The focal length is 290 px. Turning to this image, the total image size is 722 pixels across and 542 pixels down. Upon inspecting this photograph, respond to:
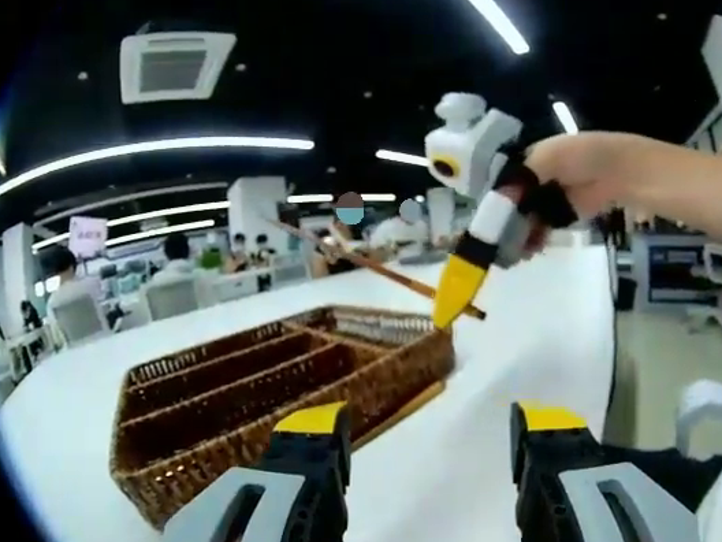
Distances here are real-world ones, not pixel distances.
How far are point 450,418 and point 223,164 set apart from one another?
4.646 m

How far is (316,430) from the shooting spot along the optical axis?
0.091 m

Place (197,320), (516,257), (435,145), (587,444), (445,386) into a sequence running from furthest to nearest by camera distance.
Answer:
(197,320) → (445,386) → (435,145) → (516,257) → (587,444)

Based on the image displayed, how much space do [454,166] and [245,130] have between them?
3581 mm

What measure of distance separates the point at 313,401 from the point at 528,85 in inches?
145.09

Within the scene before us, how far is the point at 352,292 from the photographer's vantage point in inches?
34.03

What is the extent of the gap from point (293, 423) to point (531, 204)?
198 millimetres

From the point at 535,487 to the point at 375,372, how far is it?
0.174 meters

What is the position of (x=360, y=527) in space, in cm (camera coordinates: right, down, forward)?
(-0.9, 13.9, 11.4)

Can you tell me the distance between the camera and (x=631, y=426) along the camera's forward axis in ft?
2.100

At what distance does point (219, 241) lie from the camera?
14.017 feet

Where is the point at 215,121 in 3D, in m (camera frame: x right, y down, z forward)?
(-1.686, -1.620, 2.598)

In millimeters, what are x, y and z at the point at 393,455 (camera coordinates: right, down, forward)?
(17, 129, 174)

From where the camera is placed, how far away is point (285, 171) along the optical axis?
14.194ft

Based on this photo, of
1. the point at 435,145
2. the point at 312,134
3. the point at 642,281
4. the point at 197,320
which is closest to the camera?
the point at 435,145

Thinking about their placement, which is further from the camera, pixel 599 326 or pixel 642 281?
pixel 642 281

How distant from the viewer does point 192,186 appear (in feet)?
12.442

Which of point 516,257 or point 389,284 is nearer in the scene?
point 516,257

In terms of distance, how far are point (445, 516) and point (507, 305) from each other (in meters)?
0.432

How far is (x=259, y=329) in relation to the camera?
1.324 ft

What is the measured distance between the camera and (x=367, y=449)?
185 mm

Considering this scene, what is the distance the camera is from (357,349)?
0.930 feet

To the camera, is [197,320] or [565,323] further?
[197,320]
